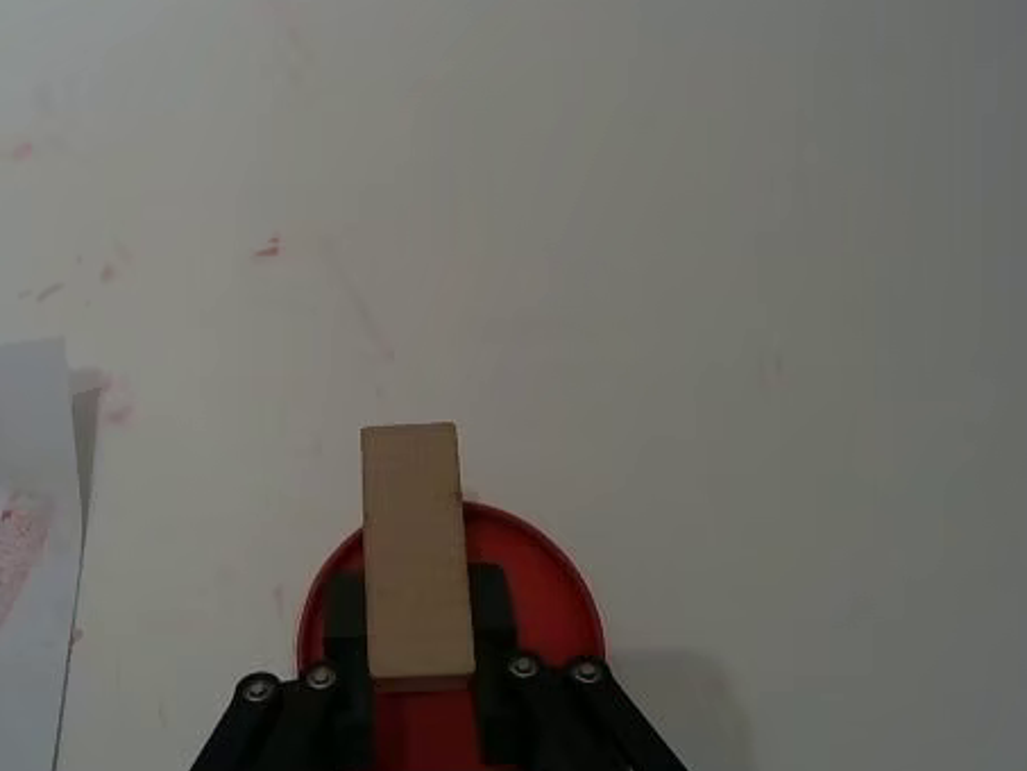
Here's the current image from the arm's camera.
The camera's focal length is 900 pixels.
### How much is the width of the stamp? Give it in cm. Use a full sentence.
The stamp has a width of 1.8 centimetres.

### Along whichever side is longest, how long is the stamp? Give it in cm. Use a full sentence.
The estimated length of the stamp is 4.9 centimetres.

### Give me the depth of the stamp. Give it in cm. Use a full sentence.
From the lens, the stamp is about 16.3 centimetres away.

